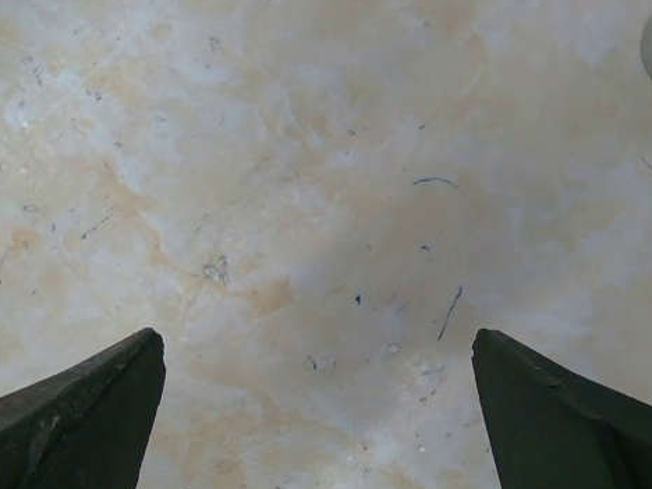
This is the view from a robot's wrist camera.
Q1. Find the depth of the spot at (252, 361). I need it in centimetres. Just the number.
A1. 23.7

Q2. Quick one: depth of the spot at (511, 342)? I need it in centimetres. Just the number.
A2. 12.9

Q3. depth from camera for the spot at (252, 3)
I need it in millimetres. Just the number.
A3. 228

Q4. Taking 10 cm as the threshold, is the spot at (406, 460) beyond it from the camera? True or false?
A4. true

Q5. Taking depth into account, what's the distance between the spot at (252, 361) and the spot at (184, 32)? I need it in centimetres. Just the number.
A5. 14.2

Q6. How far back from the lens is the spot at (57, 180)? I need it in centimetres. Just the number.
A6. 24.0

